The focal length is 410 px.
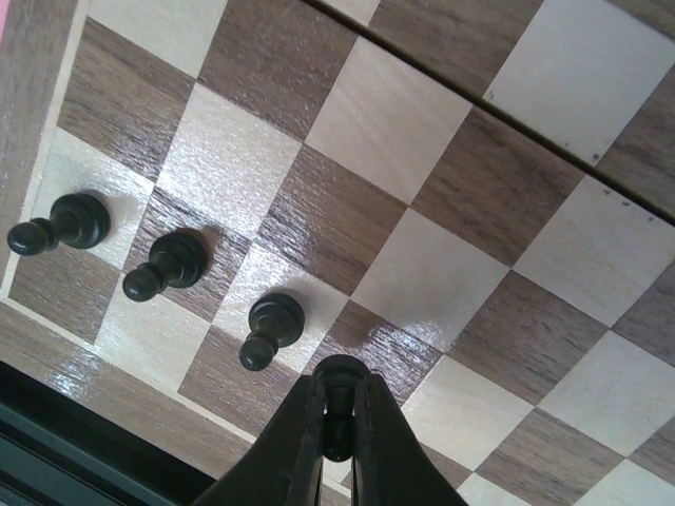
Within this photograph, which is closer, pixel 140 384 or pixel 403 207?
pixel 403 207

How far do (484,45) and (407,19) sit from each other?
0.059 ft

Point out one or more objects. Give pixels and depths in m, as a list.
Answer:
- dark pawn [339, 376]: 0.097 m
- board [422, 242]: 0.106 m

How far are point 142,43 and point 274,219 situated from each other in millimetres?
54

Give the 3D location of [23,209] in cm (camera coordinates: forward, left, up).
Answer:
(12.0, 9.2, 1.3)

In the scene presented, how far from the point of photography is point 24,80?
0.11m

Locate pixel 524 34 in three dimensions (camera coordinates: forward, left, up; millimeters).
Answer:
(89, -41, 48)

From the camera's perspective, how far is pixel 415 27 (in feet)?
0.30

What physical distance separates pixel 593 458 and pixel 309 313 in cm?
9.3

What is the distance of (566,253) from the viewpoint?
102 mm

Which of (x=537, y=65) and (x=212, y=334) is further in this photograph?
(x=212, y=334)

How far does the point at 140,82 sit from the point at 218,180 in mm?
31

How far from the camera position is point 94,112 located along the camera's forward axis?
0.11m

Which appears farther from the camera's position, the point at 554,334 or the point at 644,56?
the point at 554,334

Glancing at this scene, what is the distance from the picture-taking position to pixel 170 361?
0.13 metres

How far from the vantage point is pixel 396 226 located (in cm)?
10.6

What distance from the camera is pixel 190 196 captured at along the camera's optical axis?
0.11m

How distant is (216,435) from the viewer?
136 millimetres
